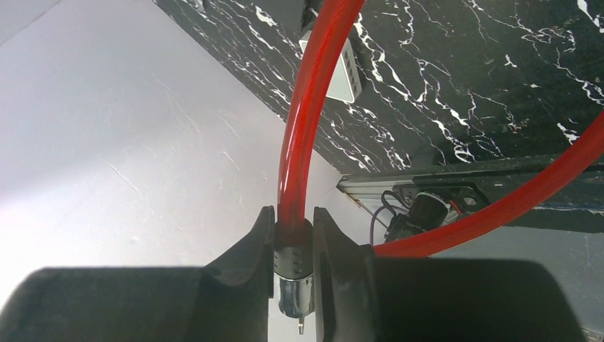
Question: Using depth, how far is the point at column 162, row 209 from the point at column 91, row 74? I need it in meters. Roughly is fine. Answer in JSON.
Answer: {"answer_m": 0.32}

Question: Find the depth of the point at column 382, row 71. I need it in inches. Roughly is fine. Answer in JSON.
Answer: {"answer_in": 16}

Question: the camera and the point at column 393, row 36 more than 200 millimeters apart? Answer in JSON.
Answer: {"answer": true}

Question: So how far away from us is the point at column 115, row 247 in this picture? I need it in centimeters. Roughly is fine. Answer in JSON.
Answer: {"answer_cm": 65}

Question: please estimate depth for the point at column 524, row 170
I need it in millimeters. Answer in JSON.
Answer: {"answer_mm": 397}

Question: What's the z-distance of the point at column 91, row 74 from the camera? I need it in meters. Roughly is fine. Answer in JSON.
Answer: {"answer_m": 0.65}

